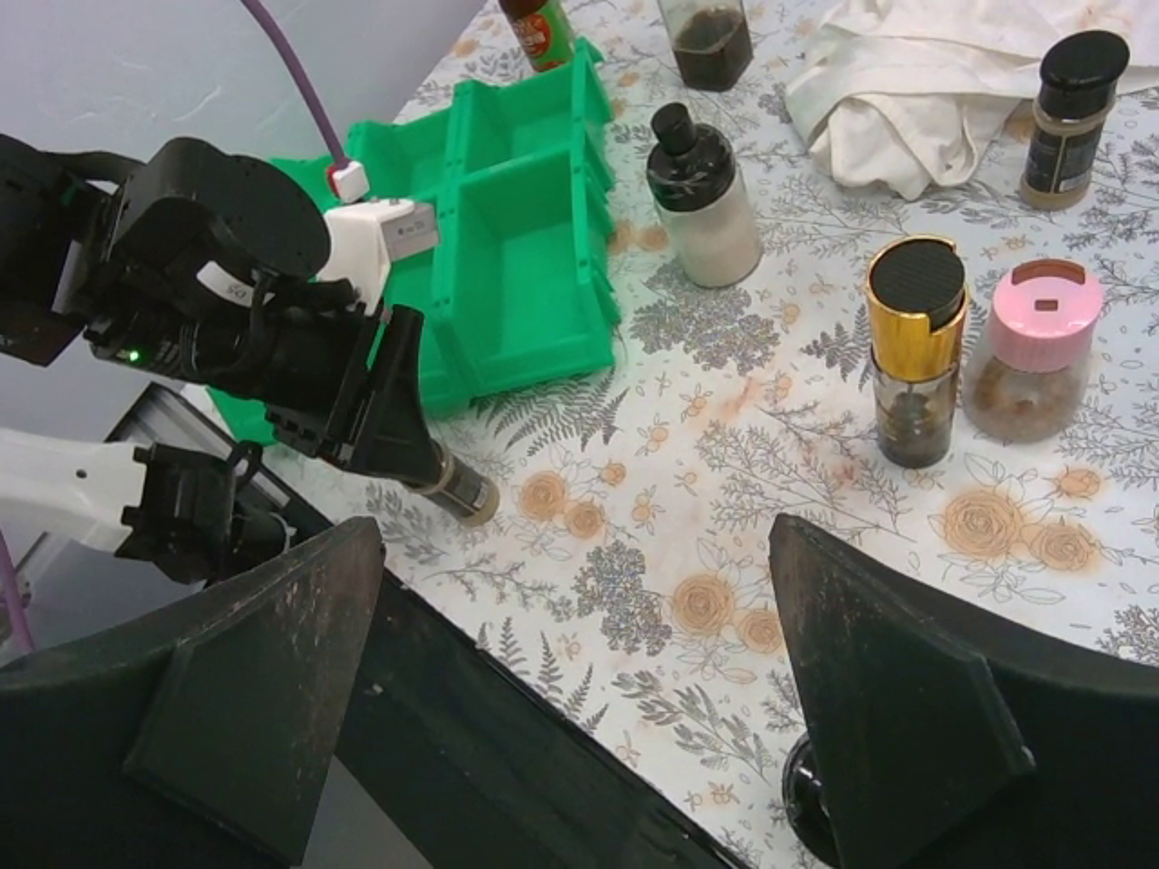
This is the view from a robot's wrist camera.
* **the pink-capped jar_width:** 5.6cm
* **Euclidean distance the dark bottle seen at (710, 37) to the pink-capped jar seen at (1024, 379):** 40.7cm
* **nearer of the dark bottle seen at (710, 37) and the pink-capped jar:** The pink-capped jar
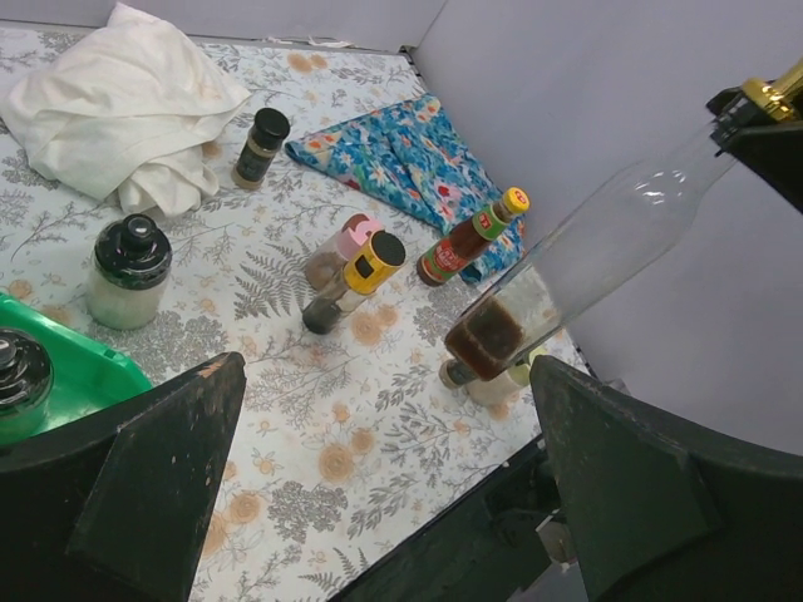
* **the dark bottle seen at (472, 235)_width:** 4.7cm
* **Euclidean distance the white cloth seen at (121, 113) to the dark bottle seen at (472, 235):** 41.3cm
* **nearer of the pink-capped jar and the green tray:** The green tray
